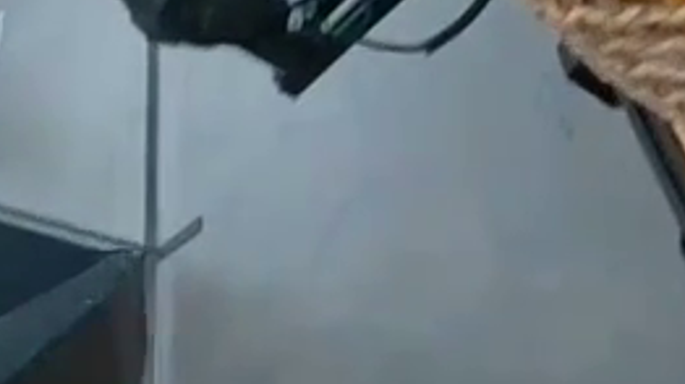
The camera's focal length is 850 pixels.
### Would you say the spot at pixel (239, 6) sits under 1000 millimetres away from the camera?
yes

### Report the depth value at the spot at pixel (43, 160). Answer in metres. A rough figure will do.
3.69

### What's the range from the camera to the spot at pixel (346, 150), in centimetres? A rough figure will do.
215

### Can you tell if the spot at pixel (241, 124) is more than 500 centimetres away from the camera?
no

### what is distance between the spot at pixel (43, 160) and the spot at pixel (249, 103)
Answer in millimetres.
1497

